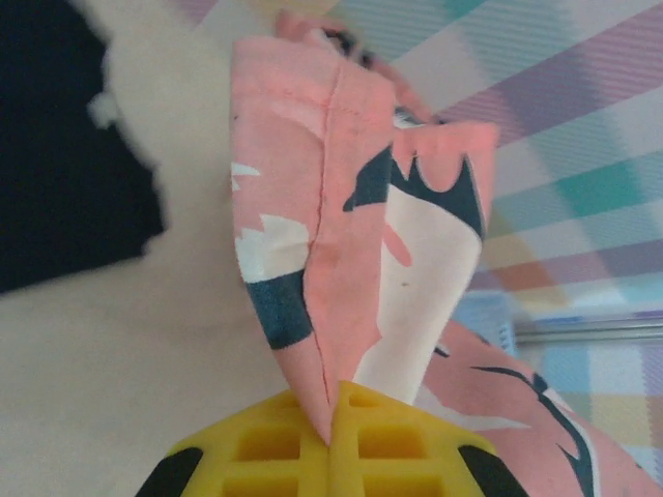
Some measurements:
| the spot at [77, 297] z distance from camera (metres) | 0.355 |
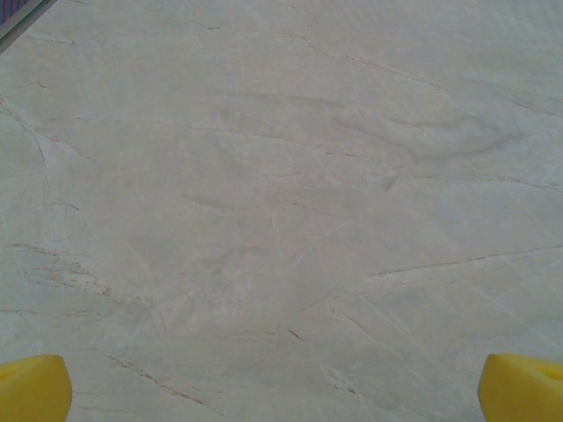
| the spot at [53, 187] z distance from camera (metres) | 0.195 |
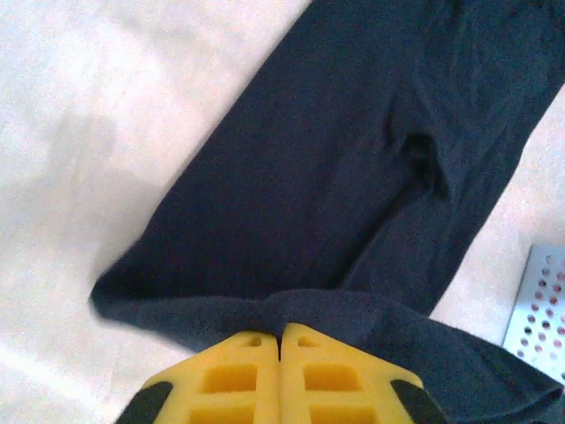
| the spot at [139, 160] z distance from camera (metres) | 0.190 |
